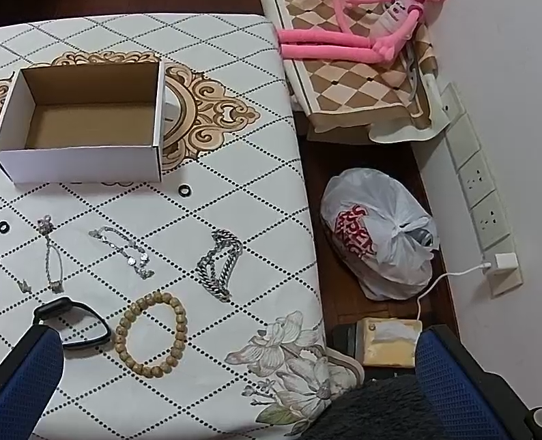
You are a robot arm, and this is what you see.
Which one is deeper in the image, the surface at [335, 112] or the surface at [237, 177]?
The surface at [335, 112] is farther.

Which of these is closer to the viewer: the surface at [288, 336] or the surface at [100, 45]?
The surface at [288, 336] is closer.

Find the distance between the surface at [91, 65] and the camera.
That's 42.3 centimeters.

What's the distance to the surface at [214, 238] from the camera position?
About 43.3 centimeters.

i need the depth for the surface at [136, 220]
Depth: 42.8 centimeters.

